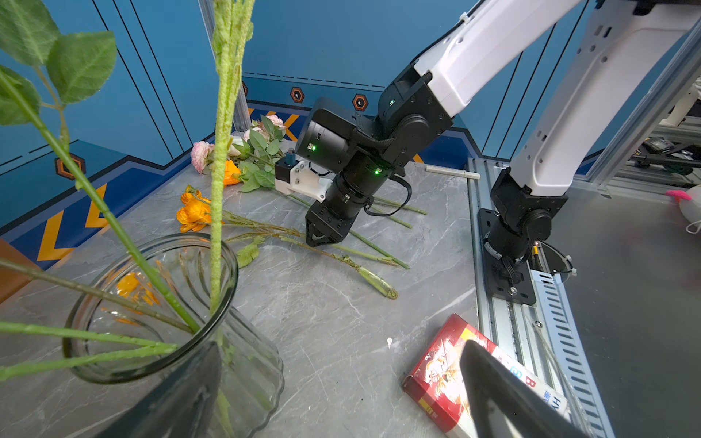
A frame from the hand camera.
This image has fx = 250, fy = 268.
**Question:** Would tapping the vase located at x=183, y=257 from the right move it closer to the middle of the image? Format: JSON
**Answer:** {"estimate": "no"}

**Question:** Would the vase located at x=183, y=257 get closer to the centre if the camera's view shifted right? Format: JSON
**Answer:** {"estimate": "no"}

